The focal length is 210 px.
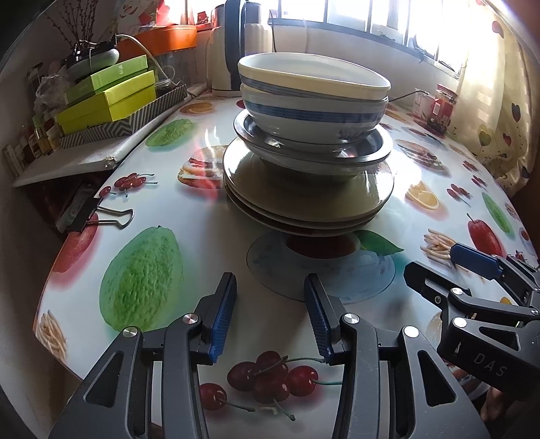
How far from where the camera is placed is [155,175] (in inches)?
8.04

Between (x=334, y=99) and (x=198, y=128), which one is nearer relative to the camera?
(x=334, y=99)

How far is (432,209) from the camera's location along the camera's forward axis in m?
0.18

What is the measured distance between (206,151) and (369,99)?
19.3cm

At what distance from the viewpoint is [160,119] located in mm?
357

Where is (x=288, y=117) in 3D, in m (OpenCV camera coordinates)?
(0.011, -0.062, 0.106)

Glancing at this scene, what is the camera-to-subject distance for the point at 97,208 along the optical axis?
0.565 feet

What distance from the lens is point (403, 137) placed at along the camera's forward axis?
299 mm

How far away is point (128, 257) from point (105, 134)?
0.34 metres

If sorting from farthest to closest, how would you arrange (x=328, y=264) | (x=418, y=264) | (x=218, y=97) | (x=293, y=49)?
(x=293, y=49) > (x=218, y=97) > (x=328, y=264) > (x=418, y=264)

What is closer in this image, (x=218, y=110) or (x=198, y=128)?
(x=198, y=128)

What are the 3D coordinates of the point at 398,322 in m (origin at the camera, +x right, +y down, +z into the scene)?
(0.087, 0.064, 0.108)

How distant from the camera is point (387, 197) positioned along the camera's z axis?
13.7 cm

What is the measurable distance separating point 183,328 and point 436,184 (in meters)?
0.31

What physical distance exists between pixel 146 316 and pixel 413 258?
0.672 ft

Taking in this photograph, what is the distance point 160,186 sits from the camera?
0.627ft

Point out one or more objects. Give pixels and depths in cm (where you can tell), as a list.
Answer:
- fruit-print bench (189,243): 14.8 cm
- metal bowl (314,149)

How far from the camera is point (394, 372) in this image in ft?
0.18
